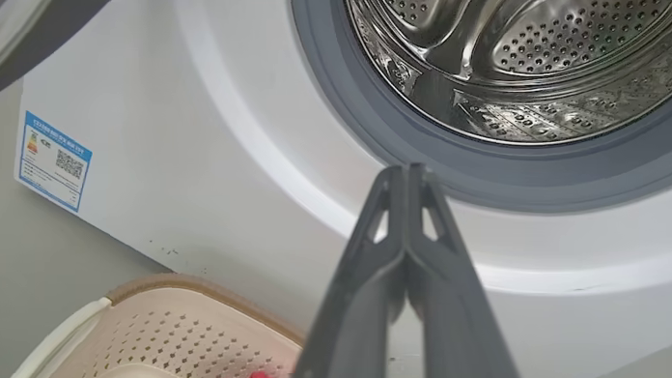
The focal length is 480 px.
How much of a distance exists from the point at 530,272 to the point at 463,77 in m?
0.393

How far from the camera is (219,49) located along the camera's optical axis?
0.387 m

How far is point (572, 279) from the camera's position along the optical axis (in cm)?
40.6

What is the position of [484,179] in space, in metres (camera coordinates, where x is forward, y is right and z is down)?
(0.387, 0.123, -0.007)

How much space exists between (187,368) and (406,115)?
33.6 centimetres

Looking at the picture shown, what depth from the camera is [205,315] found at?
46.6cm

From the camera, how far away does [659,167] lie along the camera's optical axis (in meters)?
0.323

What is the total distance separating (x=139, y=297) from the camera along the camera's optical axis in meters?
0.431

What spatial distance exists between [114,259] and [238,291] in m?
0.143

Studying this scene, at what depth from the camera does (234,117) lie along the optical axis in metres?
0.410

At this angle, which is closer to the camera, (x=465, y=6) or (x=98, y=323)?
(x=98, y=323)

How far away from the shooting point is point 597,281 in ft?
1.293

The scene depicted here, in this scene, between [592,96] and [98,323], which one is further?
[592,96]

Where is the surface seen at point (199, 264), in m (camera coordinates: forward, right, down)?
(0.553, -0.144, 0.080)

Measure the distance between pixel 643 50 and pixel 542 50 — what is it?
14.8 cm

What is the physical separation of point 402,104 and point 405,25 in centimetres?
32.2

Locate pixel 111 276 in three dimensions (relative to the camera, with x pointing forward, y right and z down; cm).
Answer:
(56.7, -23.9, 9.4)

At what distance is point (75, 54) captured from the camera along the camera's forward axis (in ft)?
1.361

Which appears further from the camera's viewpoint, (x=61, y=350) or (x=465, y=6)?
(x=465, y=6)

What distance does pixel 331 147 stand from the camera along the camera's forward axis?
1.369 ft

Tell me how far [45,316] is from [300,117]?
12.98 inches
